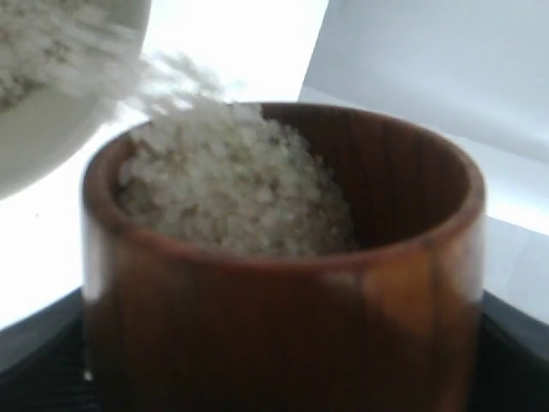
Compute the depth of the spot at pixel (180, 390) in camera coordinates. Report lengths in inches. 2.5 inches
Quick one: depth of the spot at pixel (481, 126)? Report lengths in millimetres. 385 millimetres
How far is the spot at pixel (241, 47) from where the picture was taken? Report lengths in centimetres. 28.1 centimetres
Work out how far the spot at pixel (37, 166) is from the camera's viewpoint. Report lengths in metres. 0.118 metres
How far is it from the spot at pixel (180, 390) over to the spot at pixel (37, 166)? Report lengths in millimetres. 83 millimetres
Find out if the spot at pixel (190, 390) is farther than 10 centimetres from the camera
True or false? False
